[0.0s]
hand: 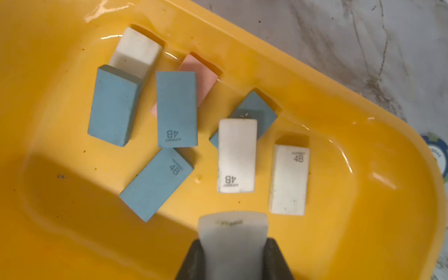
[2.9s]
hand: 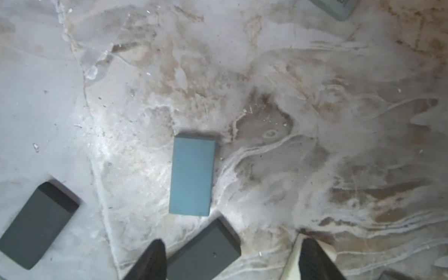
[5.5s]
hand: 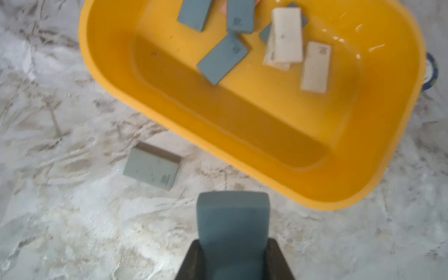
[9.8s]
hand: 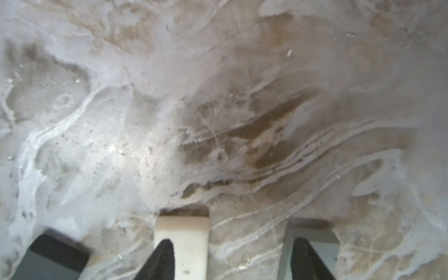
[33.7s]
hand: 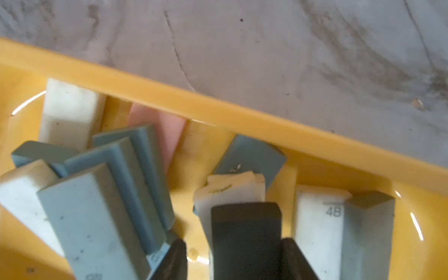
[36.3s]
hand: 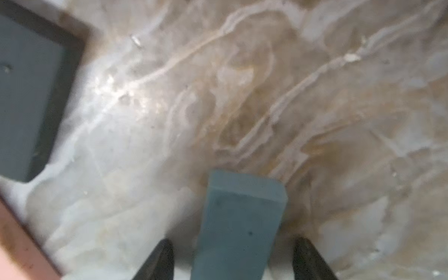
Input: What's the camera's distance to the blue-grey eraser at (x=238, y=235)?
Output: 8.5 centimeters
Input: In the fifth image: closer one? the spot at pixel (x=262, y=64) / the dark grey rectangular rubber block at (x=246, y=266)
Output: The dark grey rectangular rubber block at (x=246, y=266)
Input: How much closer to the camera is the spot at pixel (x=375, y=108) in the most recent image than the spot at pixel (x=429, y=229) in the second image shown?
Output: 9.6 centimeters
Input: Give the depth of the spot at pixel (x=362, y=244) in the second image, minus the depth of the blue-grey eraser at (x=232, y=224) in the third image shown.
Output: 8.6 centimeters
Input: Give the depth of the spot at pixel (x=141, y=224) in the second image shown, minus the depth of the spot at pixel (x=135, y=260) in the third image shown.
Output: -7.6 centimeters
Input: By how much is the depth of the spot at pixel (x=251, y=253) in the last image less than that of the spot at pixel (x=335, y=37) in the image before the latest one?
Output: 2.5 centimeters
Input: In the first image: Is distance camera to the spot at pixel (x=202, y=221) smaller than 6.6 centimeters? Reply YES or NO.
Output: NO
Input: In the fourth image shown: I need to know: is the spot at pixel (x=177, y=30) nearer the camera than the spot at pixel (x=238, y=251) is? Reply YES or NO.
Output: YES
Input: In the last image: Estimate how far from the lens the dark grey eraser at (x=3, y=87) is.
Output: 6.8 centimeters
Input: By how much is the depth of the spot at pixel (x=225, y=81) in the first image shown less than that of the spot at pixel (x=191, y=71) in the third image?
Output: 6.2 centimeters
